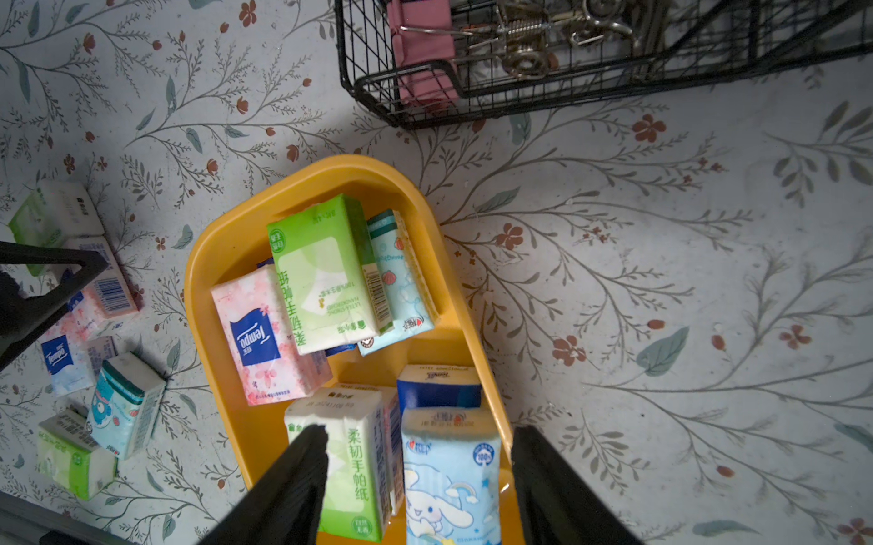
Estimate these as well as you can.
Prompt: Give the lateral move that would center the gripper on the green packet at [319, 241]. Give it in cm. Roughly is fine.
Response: left 6 cm

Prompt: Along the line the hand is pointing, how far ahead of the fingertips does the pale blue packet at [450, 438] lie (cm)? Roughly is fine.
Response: 4 cm

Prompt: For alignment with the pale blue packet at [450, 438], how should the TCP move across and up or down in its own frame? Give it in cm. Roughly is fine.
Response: right 1 cm / down 6 cm

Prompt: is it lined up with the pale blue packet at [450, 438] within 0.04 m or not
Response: nope

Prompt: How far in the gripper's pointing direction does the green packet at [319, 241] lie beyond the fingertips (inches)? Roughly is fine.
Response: 4 in

